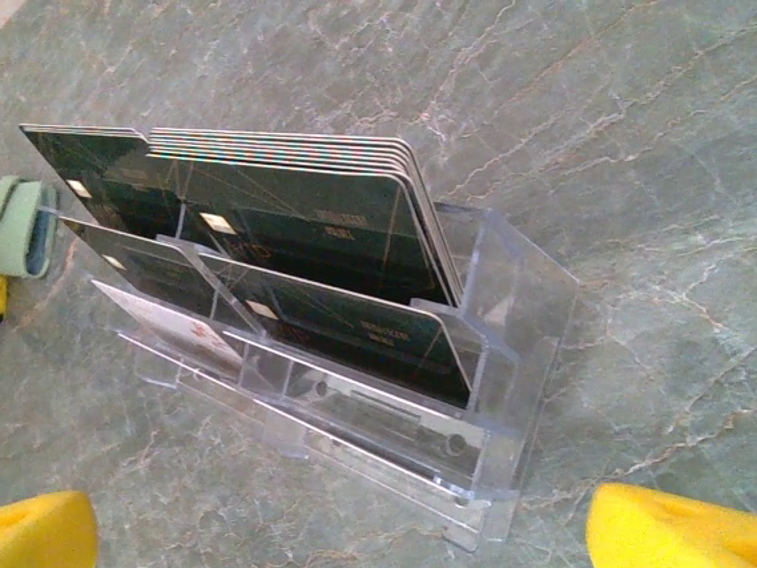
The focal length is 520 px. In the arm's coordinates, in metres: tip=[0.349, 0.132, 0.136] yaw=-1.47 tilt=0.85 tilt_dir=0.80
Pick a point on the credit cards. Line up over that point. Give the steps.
Credit cards: pixel (303, 221)
Where the gripper would land: (499, 463)
Offset right in the picture: about -0.024 m
Offset up in the picture: about 0.064 m
Picture right, in the arm's axes = (cos(yaw), sin(yaw)) = (cos(-1.47), sin(-1.47)) = (0.101, -0.995)
Picture up, in the arm's axes = (-sin(yaw), cos(yaw)) = (0.995, 0.101)
Move = offset right * picture right + offset up * picture up = -0.024 * (0.101, -0.995) + 0.064 * (0.995, 0.101) = (0.061, 0.030) m
Goal = tip + move = (0.349, 0.132) + (0.061, 0.030) = (0.410, 0.162) m
Length of the move = sqrt(0.061^2 + 0.030^2) = 0.068 m
Lined up before moving (within 0.02 m)? 0.068 >= 0.02, so no
